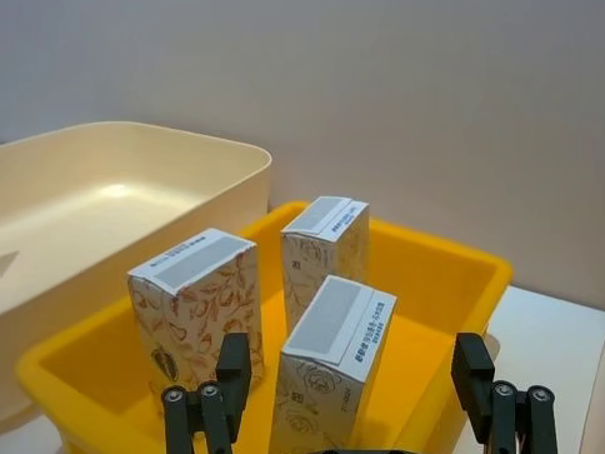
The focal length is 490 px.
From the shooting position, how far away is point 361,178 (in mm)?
466

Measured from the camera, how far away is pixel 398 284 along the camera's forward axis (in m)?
0.37

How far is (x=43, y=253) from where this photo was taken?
1.509ft

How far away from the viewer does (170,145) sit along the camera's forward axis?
0.55 m

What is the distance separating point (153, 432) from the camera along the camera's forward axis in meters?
0.28

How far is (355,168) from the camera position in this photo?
1.526ft

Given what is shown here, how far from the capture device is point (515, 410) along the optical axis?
14.0 cm

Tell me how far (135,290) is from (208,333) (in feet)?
0.14

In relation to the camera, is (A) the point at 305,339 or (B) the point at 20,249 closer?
(A) the point at 305,339

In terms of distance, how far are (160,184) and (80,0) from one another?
21.5cm

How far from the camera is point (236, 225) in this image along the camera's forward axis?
16.94 inches

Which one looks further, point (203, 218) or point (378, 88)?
point (378, 88)

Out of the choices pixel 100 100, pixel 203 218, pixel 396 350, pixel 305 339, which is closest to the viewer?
pixel 305 339

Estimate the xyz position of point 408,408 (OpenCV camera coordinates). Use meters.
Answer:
(0.064, 0.111, 0.292)

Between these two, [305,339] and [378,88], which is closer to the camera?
[305,339]

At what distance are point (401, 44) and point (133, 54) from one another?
30.6 centimetres

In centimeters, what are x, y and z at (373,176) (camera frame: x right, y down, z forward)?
(6.6, -4.6, 45.9)

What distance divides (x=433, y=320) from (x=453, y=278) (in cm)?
4.1

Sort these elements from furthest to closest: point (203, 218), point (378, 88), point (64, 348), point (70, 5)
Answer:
point (70, 5) → point (378, 88) → point (203, 218) → point (64, 348)

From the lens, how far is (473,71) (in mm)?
381

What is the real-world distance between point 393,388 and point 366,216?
0.11 meters

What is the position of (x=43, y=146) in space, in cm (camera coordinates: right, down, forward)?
(-26.8, -8.2, 52.1)

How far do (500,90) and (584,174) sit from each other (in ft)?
0.30
